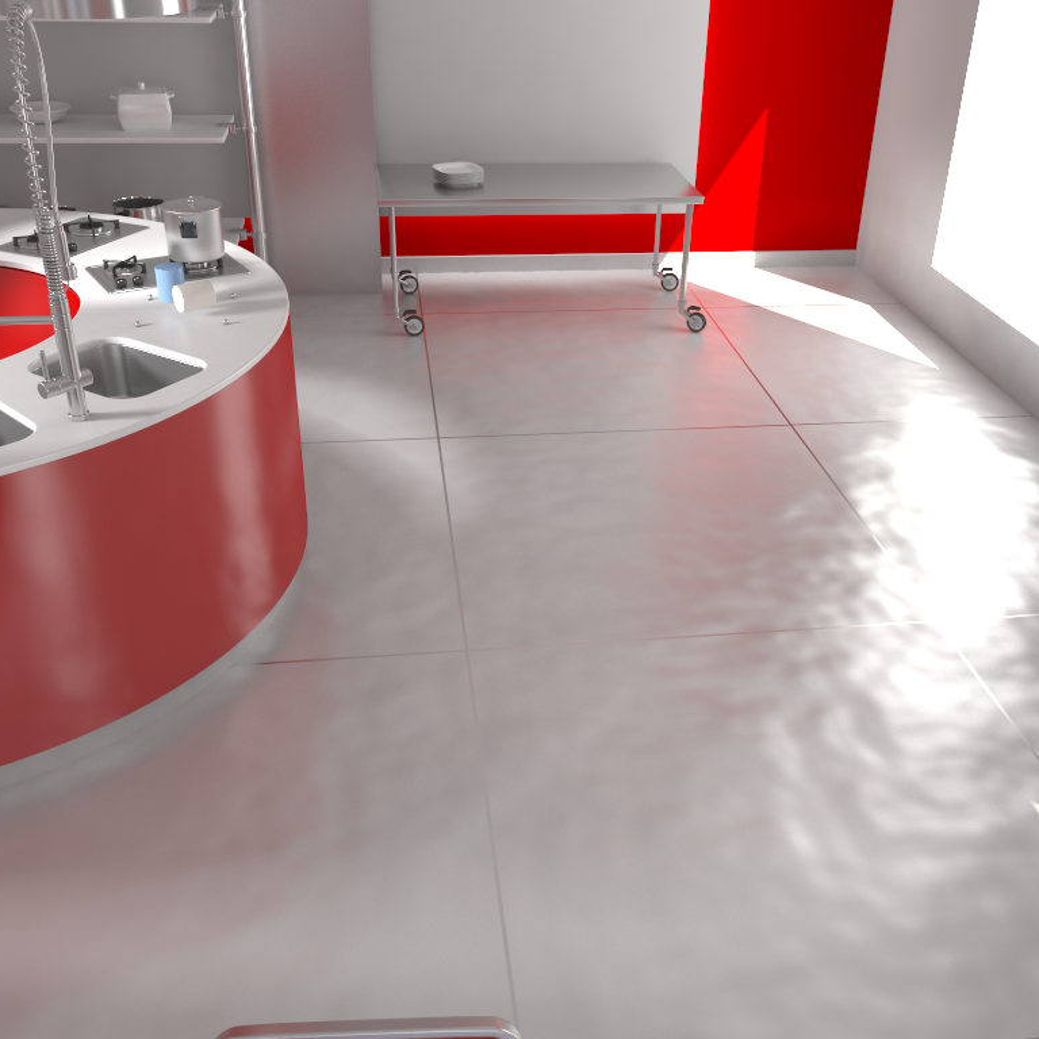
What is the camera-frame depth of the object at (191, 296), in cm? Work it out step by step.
Edge pixels: (173, 299), (216, 292)
True size across the line of sight ≈ 12.7 cm
Size in pixels = √((216 − 173)² + (299 − 292)²) = 44 px
Focal length ≈ 1200 px
Distance from the camera = focal length × true size ÷ size in pixels = 1200 × 12.7 ÷ 44 = 346.4 cm
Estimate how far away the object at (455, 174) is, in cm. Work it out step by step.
Edge pixels: (433, 173), (483, 173)
True size across the line of sight ≈ 24.6 cm
Size in pixels = 483 − 433 = 50 px
Distance from the camera = focal length × true size ÷ size in pixels = 1200 × 24.6 ÷ 50 = 590.4 cm
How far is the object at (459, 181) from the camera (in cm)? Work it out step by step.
Edge pixels: (434, 182), (483, 181)
True size across the line of sight ≈ 24.1 cm
Size in pixels = √((483 − 434)² + (182 − 181)²) = 49 px
Distance from the camera = focal length × true size ÷ size in pixels = 1200 × 24.1 ÷ 49 = 590.2 cm
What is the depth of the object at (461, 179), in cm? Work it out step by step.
Edge pixels: (434, 179), (483, 179)
True size across the line of sight ≈ 24.1 cm
Size in pixels = 483 − 434 = 49 px
Distance from the camera = focal length × true size ÷ size in pixels = 1200 × 24.1 ÷ 49 = 590.2 cm
